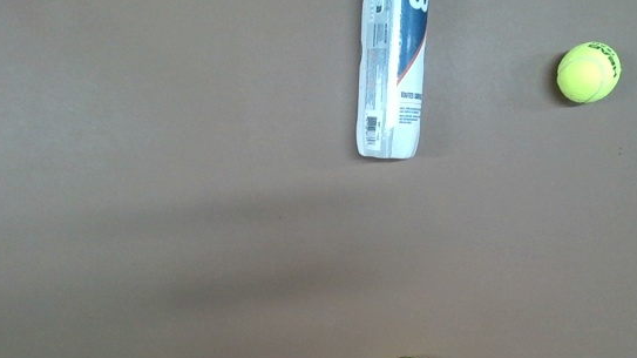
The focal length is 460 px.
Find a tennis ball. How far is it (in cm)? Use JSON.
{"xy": [589, 69], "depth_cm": 51.0}
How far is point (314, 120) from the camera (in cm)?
57.5
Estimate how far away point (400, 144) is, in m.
0.519
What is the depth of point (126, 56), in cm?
55.6
